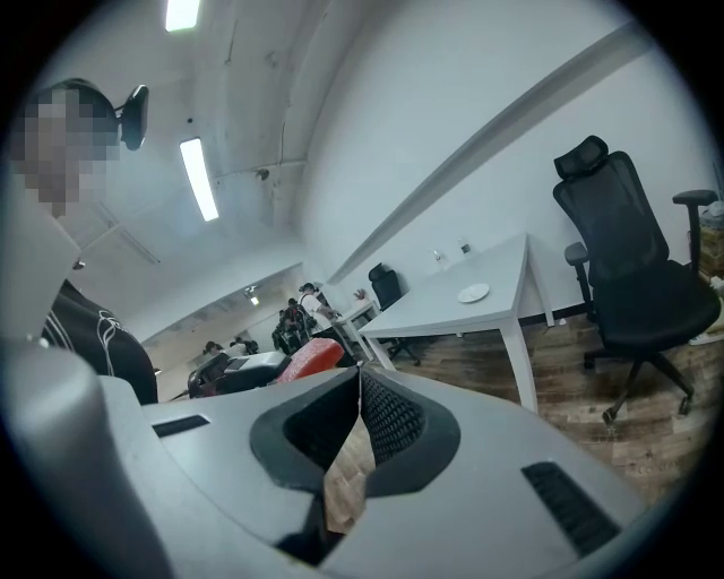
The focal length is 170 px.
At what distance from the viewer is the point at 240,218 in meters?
2.573

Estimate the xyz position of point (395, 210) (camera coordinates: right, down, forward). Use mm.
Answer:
(299, -695, 1522)

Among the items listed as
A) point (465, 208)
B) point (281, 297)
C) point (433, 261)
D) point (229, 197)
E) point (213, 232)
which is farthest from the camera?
point (281, 297)

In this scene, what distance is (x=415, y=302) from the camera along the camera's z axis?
104.8cm

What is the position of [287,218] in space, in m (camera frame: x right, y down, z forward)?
(-1.549, -1.356, 3.227)

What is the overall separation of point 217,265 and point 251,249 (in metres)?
0.682

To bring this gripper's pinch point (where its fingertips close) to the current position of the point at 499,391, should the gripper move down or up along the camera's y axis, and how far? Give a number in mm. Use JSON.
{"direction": "down", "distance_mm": 615}

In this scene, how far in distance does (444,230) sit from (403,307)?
807mm

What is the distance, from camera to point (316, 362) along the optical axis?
0.463ft

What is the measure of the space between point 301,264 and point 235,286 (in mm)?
1305

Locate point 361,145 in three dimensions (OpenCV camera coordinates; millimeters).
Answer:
(-20, -1364, 1403)

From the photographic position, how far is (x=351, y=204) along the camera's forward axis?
1.880 metres

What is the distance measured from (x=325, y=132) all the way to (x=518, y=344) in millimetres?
2514

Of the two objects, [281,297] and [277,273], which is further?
[281,297]

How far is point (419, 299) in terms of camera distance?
106.3 centimetres

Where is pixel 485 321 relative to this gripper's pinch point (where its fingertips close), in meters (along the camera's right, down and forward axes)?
(0.380, 0.060, 0.346)

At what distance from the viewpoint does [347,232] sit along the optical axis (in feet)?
7.049

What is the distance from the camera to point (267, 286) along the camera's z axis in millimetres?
5052

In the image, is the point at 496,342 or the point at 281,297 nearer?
the point at 496,342

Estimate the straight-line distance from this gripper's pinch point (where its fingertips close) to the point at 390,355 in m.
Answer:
2.169

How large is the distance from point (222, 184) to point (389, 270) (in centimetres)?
253.8

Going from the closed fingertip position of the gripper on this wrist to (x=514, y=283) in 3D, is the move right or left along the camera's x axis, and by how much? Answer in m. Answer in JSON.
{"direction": "right", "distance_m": 0.512}

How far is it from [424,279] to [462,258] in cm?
48.5

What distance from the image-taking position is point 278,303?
5.097 m

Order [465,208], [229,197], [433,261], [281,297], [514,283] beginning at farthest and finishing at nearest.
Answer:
[281,297] > [229,197] > [433,261] > [465,208] > [514,283]

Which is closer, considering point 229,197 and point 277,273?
point 229,197

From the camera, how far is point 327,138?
5.400 feet
